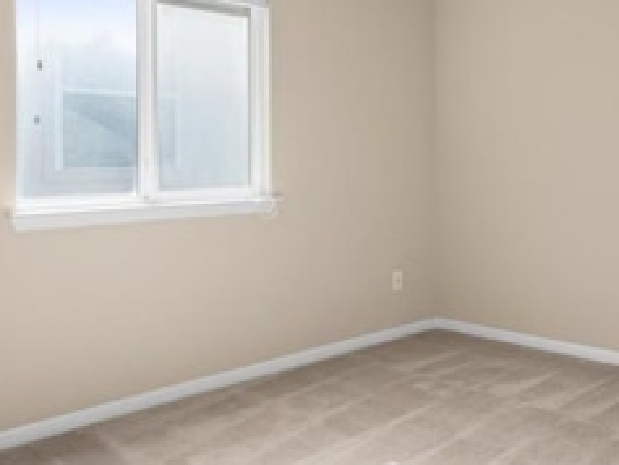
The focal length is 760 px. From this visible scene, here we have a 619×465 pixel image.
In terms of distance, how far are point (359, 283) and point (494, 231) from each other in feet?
3.00

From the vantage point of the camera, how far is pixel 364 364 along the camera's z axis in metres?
4.35

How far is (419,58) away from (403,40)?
7.1 inches

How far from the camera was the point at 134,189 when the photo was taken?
3843 millimetres

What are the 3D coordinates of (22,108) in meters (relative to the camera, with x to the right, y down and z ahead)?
(-1.17, -0.54, 3.46)

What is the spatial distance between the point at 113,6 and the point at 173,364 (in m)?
1.73

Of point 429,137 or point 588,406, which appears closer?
point 588,406

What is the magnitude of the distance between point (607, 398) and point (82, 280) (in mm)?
2492

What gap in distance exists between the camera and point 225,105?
13.6ft

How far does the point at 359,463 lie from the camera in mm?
3016

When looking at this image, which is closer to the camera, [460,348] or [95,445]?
[95,445]

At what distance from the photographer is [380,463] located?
3000 millimetres

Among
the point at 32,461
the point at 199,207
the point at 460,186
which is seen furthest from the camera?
the point at 460,186

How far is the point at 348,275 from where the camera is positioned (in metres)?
4.64

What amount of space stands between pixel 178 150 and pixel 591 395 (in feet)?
7.85

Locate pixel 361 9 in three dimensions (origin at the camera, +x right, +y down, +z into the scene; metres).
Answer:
(0.33, -1.36, 4.53)

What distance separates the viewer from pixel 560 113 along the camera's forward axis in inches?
166

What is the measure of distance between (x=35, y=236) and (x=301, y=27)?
1771 mm

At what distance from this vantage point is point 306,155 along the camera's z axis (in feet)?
14.3

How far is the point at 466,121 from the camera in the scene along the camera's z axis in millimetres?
4803

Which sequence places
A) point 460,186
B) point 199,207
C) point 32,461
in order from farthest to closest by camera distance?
point 460,186 → point 199,207 → point 32,461

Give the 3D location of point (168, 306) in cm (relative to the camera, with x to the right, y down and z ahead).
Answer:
(-64, 35, 390)
